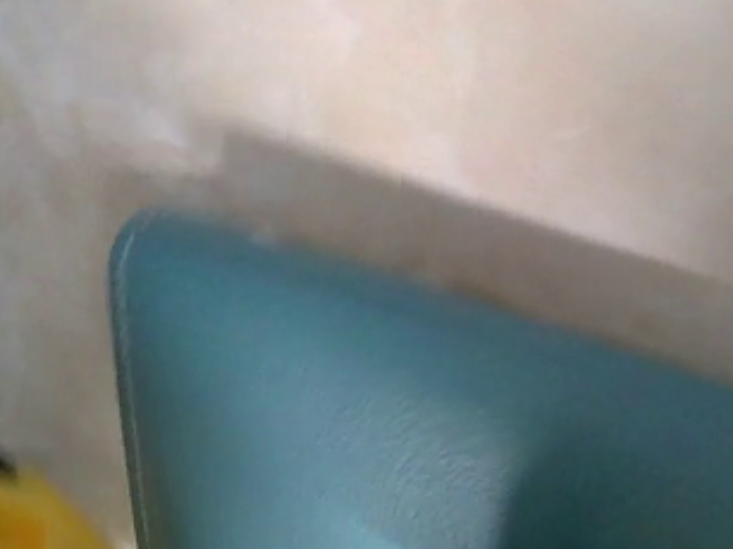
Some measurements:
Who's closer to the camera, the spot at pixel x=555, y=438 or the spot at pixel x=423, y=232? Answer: the spot at pixel x=555, y=438
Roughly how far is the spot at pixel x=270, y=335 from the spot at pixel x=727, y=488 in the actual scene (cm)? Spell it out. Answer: six centimetres
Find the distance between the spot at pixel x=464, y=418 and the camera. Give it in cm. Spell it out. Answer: ten centimetres
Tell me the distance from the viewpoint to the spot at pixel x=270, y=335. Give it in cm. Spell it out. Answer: eleven centimetres
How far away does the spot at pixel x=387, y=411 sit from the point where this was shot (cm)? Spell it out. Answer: ten centimetres
